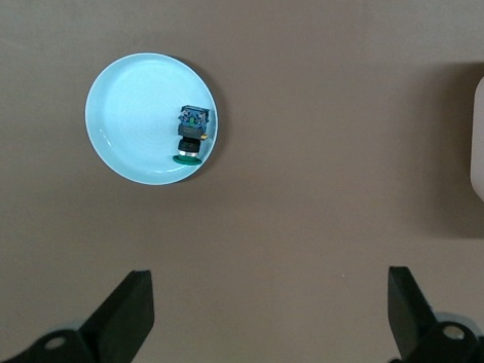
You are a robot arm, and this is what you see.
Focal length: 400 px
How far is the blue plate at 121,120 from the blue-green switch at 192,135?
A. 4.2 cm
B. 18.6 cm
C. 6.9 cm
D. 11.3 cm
D.
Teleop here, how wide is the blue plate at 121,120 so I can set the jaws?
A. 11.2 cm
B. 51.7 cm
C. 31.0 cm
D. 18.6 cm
D.
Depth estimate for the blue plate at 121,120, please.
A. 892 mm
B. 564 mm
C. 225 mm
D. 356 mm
B.
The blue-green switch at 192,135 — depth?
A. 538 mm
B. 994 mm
A.
